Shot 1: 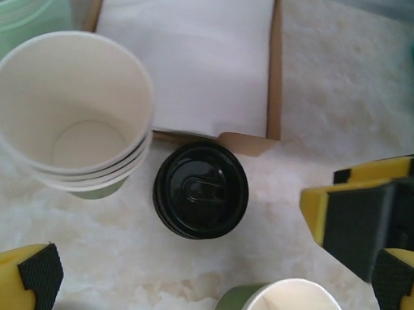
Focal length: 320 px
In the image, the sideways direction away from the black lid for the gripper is right.
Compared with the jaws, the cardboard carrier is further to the right in the image.
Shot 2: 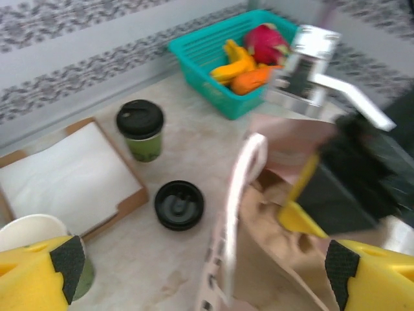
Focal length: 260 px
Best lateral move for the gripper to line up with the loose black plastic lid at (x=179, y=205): left.
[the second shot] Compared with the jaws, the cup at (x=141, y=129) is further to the left in the image.
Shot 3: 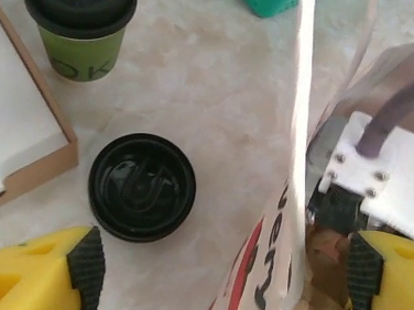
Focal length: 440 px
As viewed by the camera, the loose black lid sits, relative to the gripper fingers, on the left.
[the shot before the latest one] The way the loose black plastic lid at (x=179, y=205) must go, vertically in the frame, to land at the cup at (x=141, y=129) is up.
